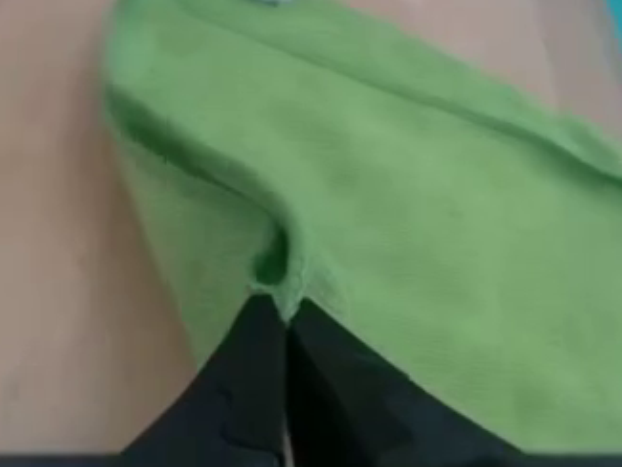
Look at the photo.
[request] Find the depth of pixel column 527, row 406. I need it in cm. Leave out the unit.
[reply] 20.0
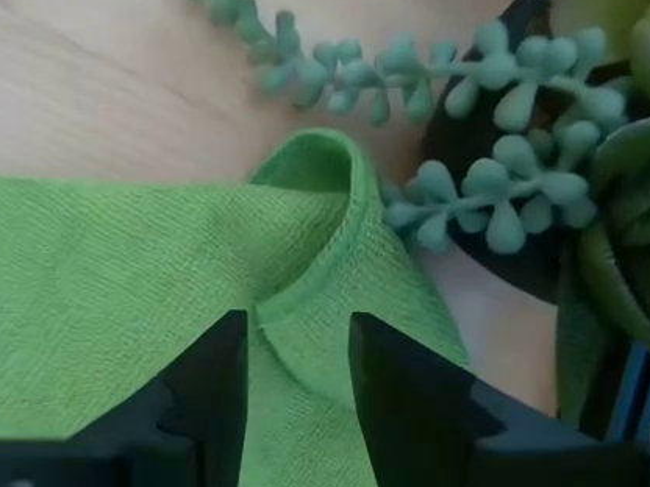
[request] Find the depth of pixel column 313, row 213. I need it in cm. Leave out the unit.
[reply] 14.4
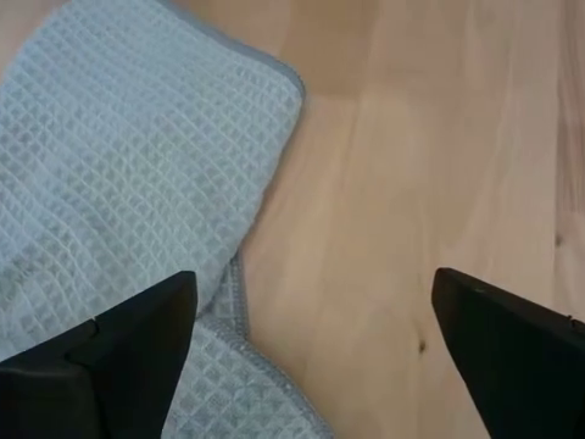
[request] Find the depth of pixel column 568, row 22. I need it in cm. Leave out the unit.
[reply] 22.3
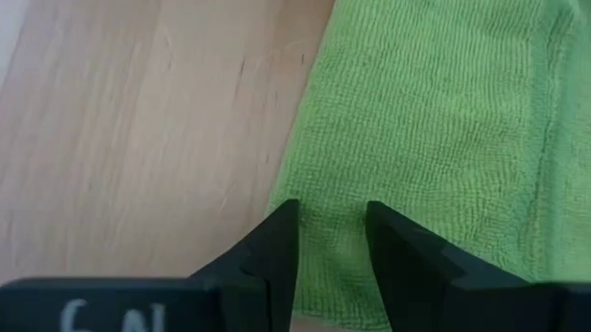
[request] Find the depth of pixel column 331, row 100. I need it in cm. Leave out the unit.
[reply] 12.0
